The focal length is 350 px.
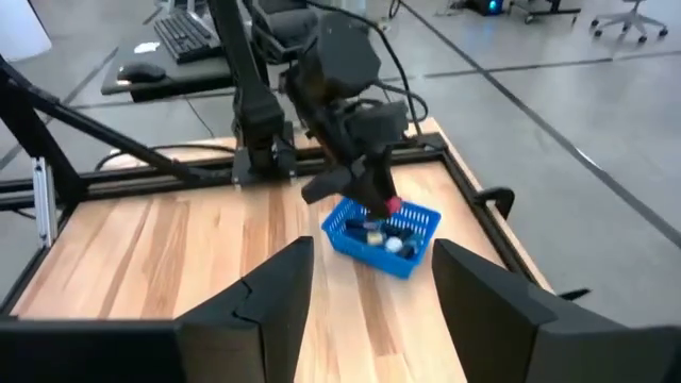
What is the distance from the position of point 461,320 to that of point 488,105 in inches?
113.24

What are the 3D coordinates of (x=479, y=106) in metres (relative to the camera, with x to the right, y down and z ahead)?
(1.060, -0.661, 2.652)

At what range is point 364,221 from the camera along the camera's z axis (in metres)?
0.561

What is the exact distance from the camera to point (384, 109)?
1.280 ft

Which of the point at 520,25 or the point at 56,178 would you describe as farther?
the point at 520,25

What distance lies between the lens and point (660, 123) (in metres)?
2.403

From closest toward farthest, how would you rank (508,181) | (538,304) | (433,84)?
(538,304), (508,181), (433,84)

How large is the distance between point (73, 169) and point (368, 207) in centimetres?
56.2

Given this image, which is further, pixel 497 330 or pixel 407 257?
pixel 407 257

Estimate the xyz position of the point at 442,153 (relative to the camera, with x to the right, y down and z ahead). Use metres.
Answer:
(0.206, -0.080, 0.710)

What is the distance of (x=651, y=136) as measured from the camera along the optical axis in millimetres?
2287

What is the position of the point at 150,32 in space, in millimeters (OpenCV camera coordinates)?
(-662, -552, 1177)

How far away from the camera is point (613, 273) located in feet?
4.942

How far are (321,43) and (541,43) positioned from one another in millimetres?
4152

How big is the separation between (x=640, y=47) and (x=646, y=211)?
8.664 feet

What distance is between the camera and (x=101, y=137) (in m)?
0.572

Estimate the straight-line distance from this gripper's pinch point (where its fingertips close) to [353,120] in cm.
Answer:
30.3

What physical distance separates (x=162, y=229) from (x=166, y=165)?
119mm

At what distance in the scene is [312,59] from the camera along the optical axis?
33.9 cm

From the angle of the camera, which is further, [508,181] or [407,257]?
[508,181]

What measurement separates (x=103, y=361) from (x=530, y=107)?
303.4cm

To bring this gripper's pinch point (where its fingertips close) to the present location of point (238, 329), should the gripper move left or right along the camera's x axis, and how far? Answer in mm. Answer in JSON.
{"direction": "left", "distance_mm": 27}

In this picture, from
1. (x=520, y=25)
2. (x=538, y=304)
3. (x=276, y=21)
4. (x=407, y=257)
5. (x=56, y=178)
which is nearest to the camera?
(x=538, y=304)

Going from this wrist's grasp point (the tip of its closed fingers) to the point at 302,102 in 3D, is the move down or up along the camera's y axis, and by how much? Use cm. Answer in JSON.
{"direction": "up", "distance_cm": 12.2}

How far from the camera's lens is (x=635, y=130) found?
7.728 ft

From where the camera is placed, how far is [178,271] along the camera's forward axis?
0.527 meters

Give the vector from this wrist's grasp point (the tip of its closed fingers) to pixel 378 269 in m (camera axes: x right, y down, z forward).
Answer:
(0.044, 0.098, 0.410)
